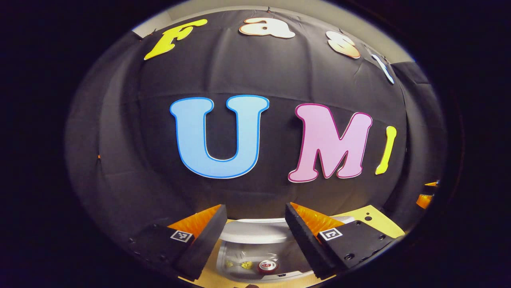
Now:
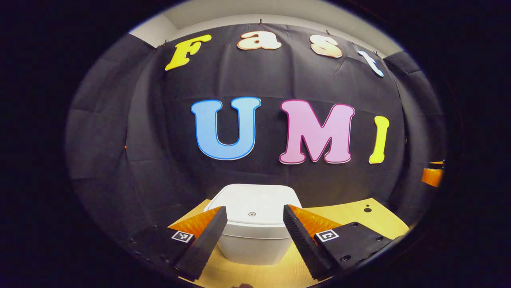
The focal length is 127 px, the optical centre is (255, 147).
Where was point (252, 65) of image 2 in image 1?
[257, 53]
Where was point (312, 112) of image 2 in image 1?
[332, 120]
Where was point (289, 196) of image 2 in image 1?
hidden
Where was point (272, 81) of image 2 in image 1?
[284, 77]
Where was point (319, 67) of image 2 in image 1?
[338, 66]
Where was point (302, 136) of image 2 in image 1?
[317, 150]
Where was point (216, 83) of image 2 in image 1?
[206, 75]
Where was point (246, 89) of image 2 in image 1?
[249, 85]
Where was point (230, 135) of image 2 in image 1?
[225, 147]
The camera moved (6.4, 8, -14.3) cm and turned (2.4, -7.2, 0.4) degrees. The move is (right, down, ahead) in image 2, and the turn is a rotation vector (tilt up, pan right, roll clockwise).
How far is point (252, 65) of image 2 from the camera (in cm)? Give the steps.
In image 1: (257, 53)
Lens distortion: too large to triangulate
Depth: about 48.3 cm
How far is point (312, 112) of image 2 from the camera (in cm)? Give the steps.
In image 1: (332, 120)
Lens distortion: too large to triangulate
Depth: about 49.1 cm
